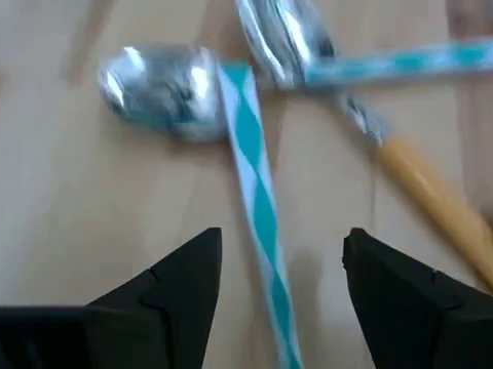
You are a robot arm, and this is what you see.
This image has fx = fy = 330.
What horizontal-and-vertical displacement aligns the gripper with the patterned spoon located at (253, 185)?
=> left by 9 mm, up by 13 mm
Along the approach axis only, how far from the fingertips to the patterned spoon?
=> 20 mm
